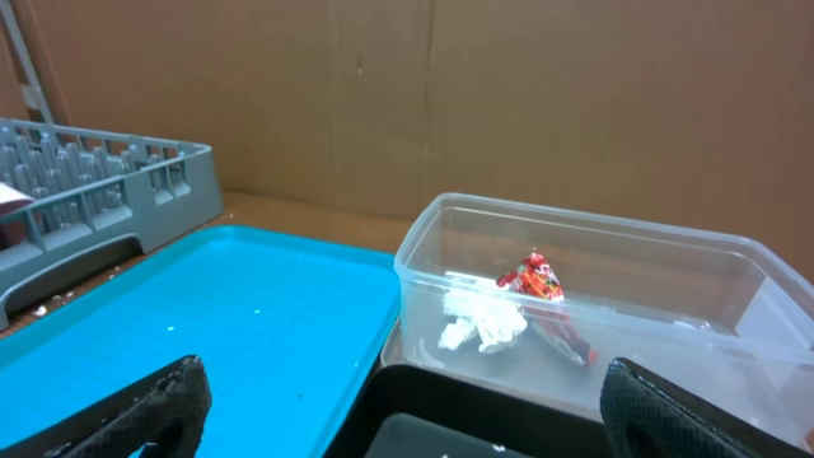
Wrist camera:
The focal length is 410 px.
the red wrapper lateral offset from the jaws (millimeters): right by 128
remaining fingertip advance to the red wrapper (millimeters): 293
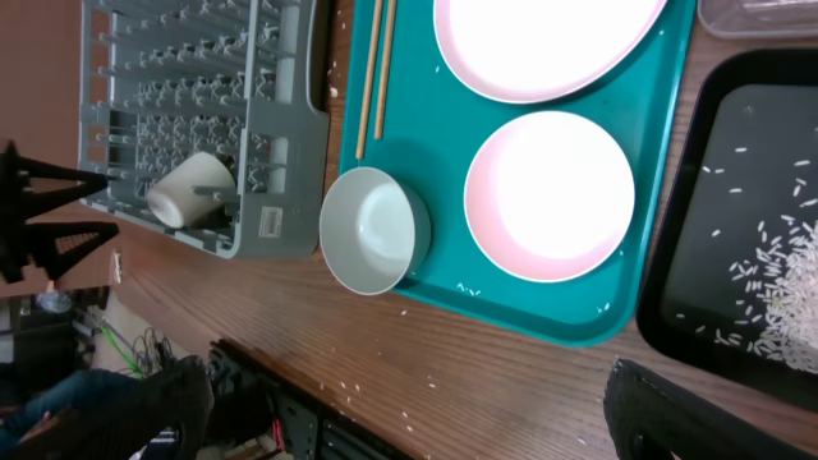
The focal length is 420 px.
the teal tray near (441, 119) lateral offset from the jaws (millimeters): right by 32
remaining fingertip advance to the teal tray (millimeters): 327
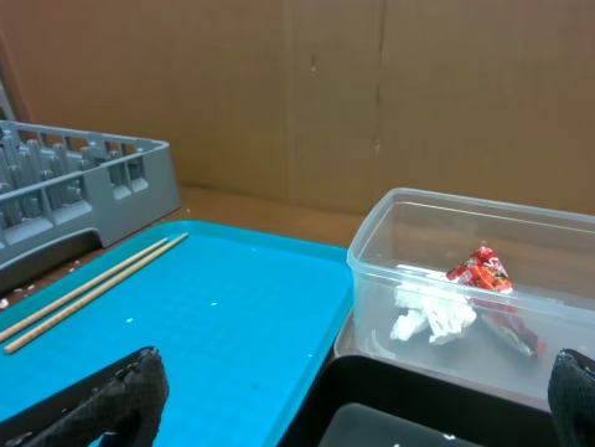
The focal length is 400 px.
the red wrapper lateral offset from the jaws (millimeters): right by 129
remaining fingertip advance to the red wrapper (millimeters): 289
